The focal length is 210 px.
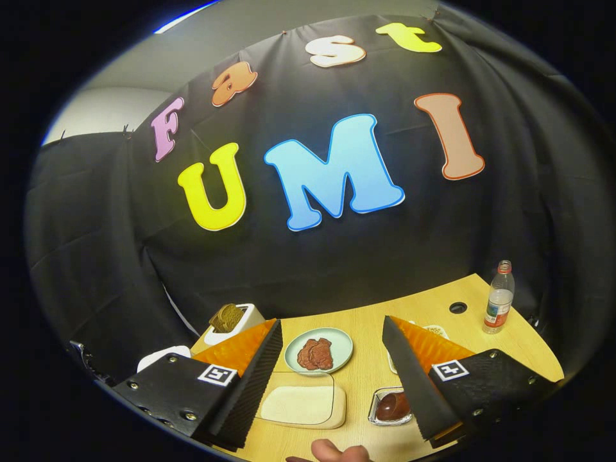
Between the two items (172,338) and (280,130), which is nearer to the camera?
(280,130)

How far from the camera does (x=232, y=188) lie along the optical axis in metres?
0.624

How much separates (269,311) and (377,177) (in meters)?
0.641

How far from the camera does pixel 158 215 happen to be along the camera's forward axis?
2.330 feet

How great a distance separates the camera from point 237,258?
68.4cm

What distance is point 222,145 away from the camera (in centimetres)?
59.7

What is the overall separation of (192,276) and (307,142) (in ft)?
2.345

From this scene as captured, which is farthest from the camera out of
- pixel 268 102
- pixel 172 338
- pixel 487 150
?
pixel 172 338

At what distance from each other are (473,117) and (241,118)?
72.0cm

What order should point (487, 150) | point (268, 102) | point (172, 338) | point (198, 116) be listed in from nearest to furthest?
point (487, 150)
point (268, 102)
point (198, 116)
point (172, 338)

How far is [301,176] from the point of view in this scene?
0.555m

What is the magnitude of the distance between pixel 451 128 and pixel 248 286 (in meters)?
0.869

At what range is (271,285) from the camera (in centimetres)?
67.9

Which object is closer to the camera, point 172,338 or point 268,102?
point 268,102

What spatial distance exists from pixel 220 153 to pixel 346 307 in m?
0.719

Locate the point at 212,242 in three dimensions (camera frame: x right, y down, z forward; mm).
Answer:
(-343, 44, 683)

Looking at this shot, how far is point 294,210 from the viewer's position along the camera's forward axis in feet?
1.926

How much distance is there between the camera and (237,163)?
603 mm

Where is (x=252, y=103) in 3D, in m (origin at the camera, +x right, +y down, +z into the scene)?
(-0.195, -0.473, 0.540)

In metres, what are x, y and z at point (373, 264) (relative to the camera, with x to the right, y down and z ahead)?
(0.188, 0.110, 0.563)

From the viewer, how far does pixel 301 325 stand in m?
0.637

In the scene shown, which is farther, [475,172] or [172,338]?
[172,338]

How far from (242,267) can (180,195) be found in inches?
15.35
